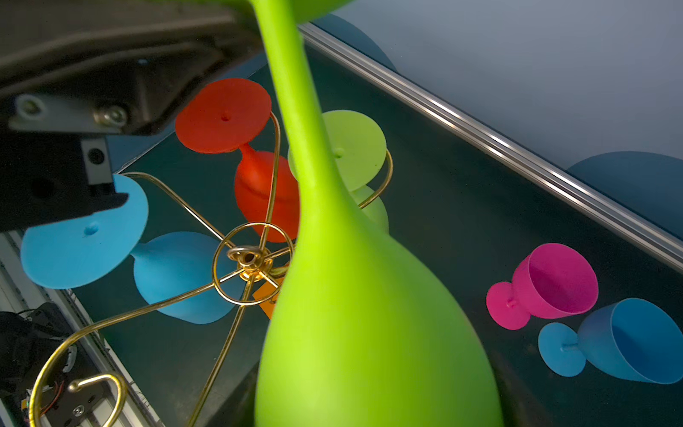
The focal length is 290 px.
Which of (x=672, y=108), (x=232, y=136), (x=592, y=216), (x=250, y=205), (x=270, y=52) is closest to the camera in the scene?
(x=270, y=52)

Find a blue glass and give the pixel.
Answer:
(628,343)

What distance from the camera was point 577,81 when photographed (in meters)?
0.402

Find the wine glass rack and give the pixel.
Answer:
(249, 259)

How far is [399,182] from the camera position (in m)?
0.599

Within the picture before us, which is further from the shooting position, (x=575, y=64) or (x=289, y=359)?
(x=575, y=64)

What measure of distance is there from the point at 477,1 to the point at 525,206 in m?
0.361

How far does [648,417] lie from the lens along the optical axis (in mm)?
393

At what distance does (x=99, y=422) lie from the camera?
47.6 centimetres

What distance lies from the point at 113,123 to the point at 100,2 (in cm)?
4.1

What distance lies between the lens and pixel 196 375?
488 mm

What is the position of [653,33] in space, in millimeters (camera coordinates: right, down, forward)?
(383, -207, 308)

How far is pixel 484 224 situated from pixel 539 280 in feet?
0.528

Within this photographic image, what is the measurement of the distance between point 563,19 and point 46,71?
525mm

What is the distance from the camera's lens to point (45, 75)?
71 mm

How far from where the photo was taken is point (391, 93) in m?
0.645

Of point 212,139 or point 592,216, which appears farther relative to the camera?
point 592,216

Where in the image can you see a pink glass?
(553, 281)

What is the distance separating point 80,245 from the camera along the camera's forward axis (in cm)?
20.9

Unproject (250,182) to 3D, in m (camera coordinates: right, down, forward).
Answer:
(-0.089, -0.030, 0.301)
